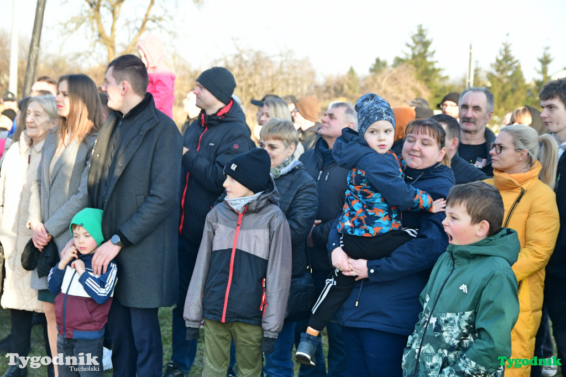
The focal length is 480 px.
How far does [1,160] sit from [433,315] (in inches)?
178

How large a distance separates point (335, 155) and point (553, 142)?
1.70 metres

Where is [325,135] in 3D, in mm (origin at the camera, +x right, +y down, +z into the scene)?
(398, -491, 4484)

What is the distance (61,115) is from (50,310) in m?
1.61

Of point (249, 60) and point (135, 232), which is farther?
point (249, 60)

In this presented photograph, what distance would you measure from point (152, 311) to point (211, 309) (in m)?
0.62

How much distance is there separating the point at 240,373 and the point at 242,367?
5 centimetres

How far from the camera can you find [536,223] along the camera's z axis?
3.25 meters

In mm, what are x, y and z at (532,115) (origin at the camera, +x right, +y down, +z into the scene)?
(3366, -983, 6520)

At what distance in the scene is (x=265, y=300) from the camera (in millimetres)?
3230

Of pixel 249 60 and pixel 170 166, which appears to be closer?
pixel 170 166

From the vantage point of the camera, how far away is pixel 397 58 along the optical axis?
54.2 metres

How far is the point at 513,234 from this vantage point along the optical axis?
2568mm

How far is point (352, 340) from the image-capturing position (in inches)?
118

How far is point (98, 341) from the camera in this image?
11.4 ft

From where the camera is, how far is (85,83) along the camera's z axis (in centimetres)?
393

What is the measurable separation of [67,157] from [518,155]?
11.3ft

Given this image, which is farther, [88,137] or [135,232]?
[88,137]

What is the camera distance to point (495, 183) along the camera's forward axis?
352 cm

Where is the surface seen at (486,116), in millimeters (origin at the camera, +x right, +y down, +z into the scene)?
(2052, -729, 4871)

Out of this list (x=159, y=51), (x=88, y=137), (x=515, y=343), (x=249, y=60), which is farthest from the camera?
(x=249, y=60)

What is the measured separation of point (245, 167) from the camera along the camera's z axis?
132 inches

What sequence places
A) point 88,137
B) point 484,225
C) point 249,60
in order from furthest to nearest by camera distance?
point 249,60 → point 88,137 → point 484,225
